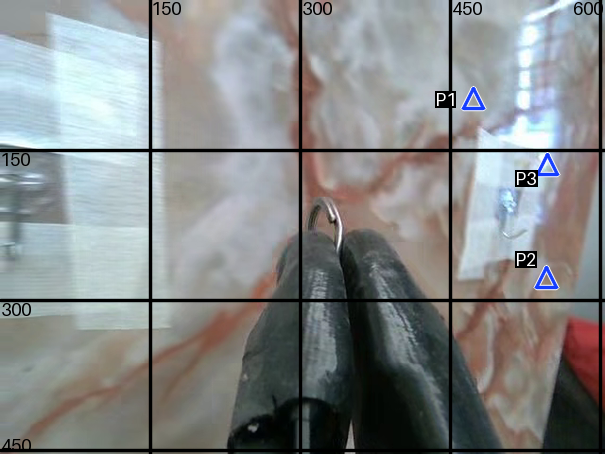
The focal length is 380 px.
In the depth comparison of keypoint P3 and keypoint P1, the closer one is keypoint P1.
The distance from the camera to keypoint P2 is 349 millimetres.
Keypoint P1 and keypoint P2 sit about 204 millimetres from each other.
